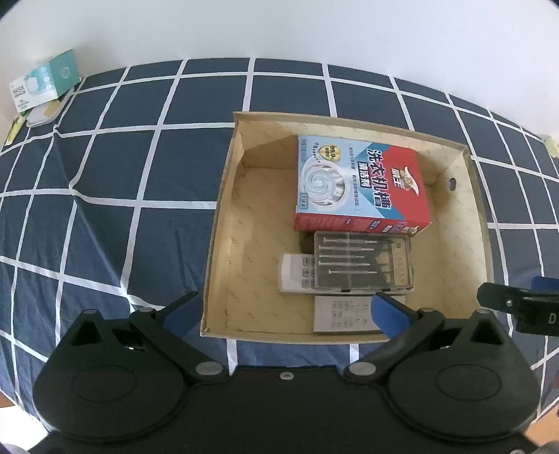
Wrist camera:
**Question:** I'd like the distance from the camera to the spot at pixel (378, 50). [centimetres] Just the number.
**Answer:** 42.1

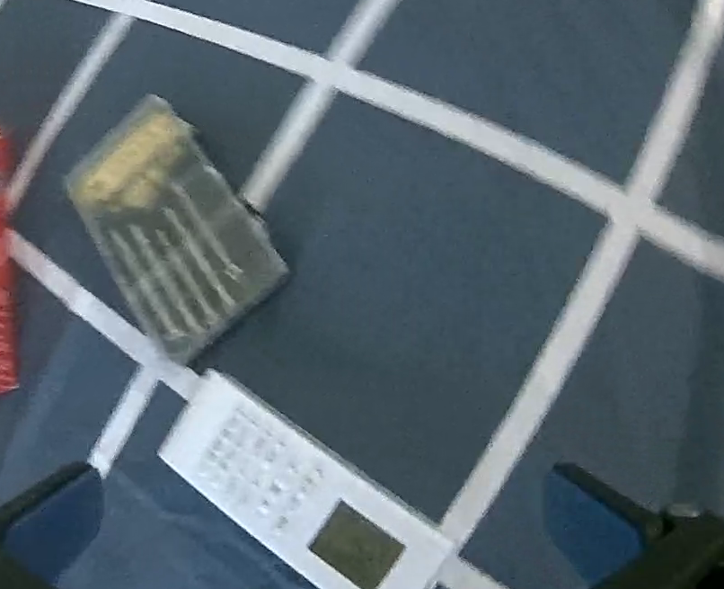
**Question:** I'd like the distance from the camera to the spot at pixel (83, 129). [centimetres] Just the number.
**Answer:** 33.8

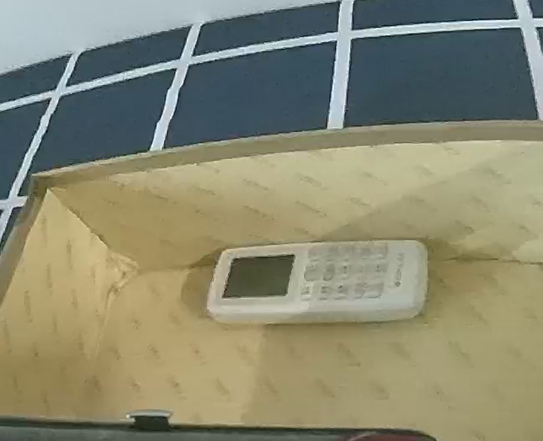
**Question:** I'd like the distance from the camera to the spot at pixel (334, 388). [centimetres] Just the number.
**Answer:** 32.0

